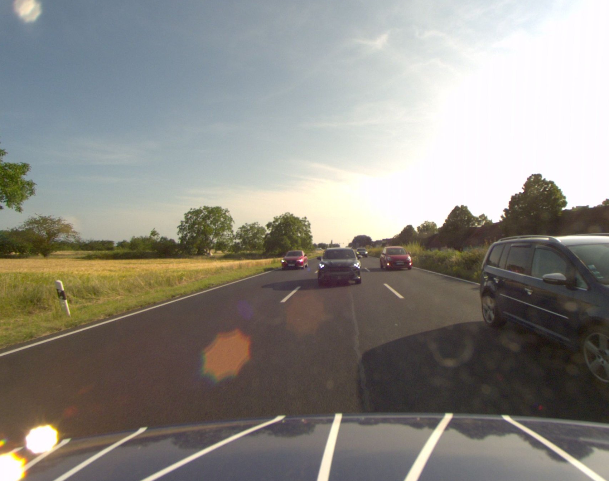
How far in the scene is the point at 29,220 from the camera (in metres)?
67.9

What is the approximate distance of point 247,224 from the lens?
3053 inches

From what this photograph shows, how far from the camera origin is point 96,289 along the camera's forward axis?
46.2ft

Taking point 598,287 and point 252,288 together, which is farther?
point 252,288

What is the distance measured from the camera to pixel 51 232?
69.4 m

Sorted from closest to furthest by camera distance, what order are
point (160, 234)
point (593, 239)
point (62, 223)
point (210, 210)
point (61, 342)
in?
1. point (61, 342)
2. point (593, 239)
3. point (210, 210)
4. point (62, 223)
5. point (160, 234)

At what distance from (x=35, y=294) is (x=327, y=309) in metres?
11.4

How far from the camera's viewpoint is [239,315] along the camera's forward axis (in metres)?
8.74

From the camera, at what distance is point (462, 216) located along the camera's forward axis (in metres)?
68.6

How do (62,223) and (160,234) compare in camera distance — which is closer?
(62,223)

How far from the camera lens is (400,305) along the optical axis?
29.4ft

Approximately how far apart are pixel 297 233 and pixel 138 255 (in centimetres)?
2973

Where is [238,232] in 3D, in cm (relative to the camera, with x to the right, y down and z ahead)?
(-1462, -172, 7795)

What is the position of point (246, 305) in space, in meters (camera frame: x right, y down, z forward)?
(-1.70, 2.01, 10.23)

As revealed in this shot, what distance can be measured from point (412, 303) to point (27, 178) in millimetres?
24040

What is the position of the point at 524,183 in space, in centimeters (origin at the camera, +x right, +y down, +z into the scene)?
(2988, -778, 4125)

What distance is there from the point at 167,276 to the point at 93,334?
12225 millimetres

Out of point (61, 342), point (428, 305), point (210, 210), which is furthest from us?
point (210, 210)

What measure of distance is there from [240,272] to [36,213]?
6376 centimetres

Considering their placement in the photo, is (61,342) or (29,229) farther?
(29,229)

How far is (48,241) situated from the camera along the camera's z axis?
2613 inches

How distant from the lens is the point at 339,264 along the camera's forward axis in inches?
590

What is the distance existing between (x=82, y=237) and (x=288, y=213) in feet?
137
